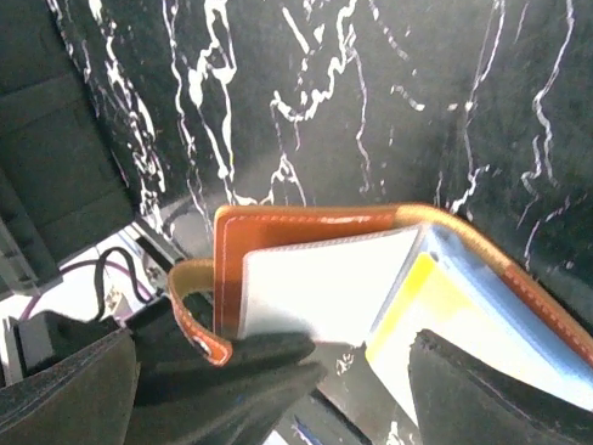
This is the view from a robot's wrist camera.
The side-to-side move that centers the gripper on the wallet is 0.6 cm to the left.
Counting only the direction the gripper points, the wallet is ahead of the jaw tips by 4.7 cm.
